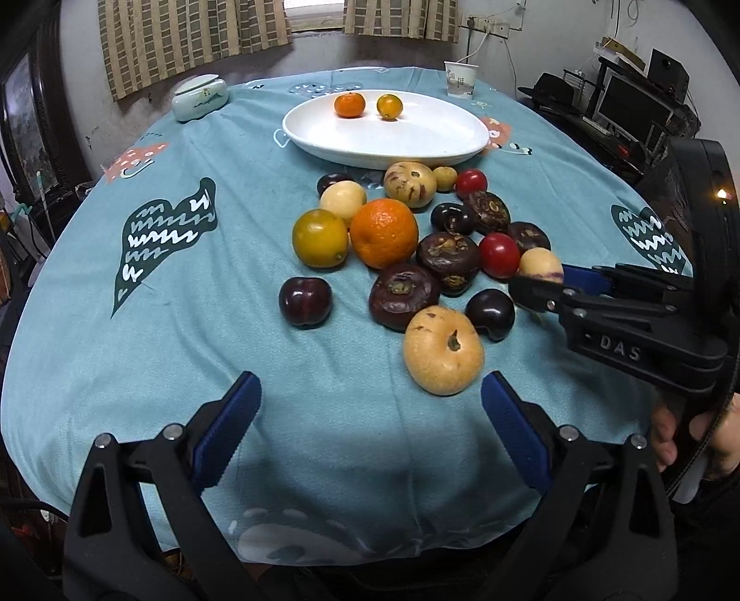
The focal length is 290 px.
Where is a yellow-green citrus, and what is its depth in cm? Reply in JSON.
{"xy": [320, 237], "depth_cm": 17.5}
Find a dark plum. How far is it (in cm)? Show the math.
Pixel: (305, 302)
Opposite edges: (278, 302), (332, 302)
Apparent size = 332 - 278 = 54 px
Real size ≈ 3.2 cm
Depth = focal length × real size / apparent size = 290 × 3.2 / 54 = 17.2 cm
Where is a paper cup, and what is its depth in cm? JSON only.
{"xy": [460, 79], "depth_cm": 42.8}
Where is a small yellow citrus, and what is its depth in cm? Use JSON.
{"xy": [390, 107], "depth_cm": 33.1}
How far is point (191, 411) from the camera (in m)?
0.13
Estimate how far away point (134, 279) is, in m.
0.19
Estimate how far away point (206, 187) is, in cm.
25.7
